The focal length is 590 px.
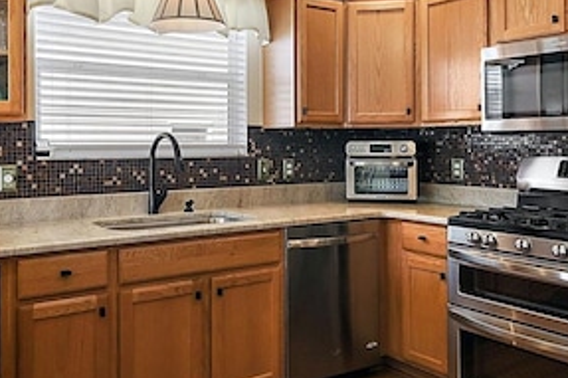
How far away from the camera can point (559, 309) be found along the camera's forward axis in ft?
8.34

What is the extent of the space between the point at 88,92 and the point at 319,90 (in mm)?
1329

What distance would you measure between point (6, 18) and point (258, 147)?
1.64m

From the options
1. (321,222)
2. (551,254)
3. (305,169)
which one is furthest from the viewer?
(305,169)

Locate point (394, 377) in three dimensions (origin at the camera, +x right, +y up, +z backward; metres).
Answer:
(0.59, -1.01, -3.38)

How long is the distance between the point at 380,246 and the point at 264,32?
4.55 ft

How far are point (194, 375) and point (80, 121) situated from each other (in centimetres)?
135

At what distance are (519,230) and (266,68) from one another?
170cm

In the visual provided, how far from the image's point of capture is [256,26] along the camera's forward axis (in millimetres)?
3345

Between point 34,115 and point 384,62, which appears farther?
point 384,62

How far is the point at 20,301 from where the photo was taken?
2.19 metres

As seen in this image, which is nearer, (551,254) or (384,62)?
(551,254)

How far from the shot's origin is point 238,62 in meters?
3.49

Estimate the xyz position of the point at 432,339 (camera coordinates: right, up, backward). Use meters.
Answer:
(0.74, -0.75, -3.14)

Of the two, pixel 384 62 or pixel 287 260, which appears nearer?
pixel 287 260

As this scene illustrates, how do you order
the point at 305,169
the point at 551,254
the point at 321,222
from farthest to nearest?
the point at 305,169
the point at 321,222
the point at 551,254

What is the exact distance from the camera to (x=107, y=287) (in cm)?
239

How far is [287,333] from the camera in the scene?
297 centimetres

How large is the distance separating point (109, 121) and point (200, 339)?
3.95 ft

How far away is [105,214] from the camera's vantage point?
298 centimetres

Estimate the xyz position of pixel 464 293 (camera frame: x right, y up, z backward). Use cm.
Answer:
(83, -48, -288)

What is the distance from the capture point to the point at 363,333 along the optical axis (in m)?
3.26

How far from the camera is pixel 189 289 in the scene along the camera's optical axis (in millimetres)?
2616
